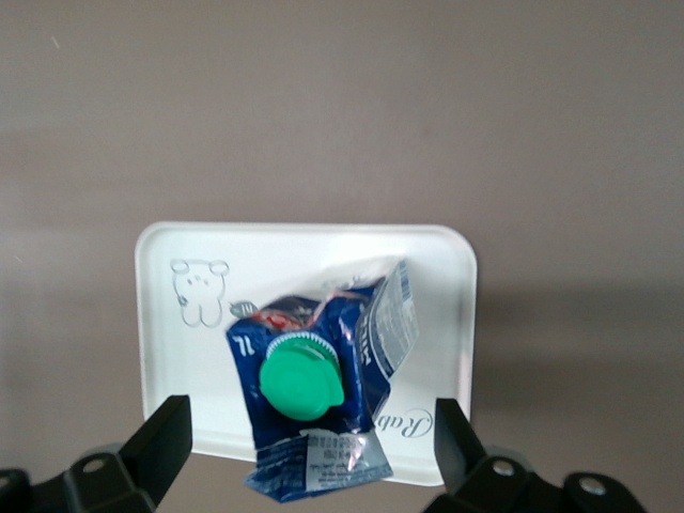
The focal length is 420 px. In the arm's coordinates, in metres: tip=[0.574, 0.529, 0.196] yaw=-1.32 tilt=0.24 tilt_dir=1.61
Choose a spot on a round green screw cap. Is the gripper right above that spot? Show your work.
Round green screw cap: pixel (300, 378)
Where the gripper would land: (324, 398)
Gap right in the image ≈ -0.010 m
Gap up in the image ≈ 0.008 m
Image right, in the arm's axes = (cos(yaw), sin(yaw)) = (cos(-1.32), sin(-1.32)) = (0.248, -0.969)
Image up, in the arm's axes = (-sin(yaw), cos(yaw)) = (0.969, 0.248)
Move = gap right × image right + gap up × image up = -0.010 × (0.248, -0.969) + 0.008 × (0.969, 0.248) = (0.005, 0.012) m
New position = tip + move = (0.574, 0.529) + (0.005, 0.012) = (0.579, 0.541) m
Length of the move = √(0.005² + 0.012²) = 0.013 m
Lined up (within 0.02 m)? 0.013 < 0.02, so yes
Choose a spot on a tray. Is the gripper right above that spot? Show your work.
Tray: pixel (243, 264)
Where the gripper would land: (324, 398)
Gap right in the image ≈ -0.130 m
Gap up in the image ≈ 0.041 m
Image right, in the arm's axes = (cos(yaw), sin(yaw)) = (cos(-1.32), sin(-1.32)) = (0.248, -0.969)
Image up, in the arm's axes = (-sin(yaw), cos(yaw)) = (0.969, 0.248)
Move = gap right × image right + gap up × image up = -0.130 × (0.248, -0.969) + 0.041 × (0.969, 0.248) = (0.007, 0.136) m
New position = tip + move = (0.574, 0.529) + (0.007, 0.136) = (0.581, 0.665) m
Length of the move = √(0.007² + 0.136²) = 0.136 m
Lined up (within 0.02 m)? 0.136 ≥ 0.02, so no
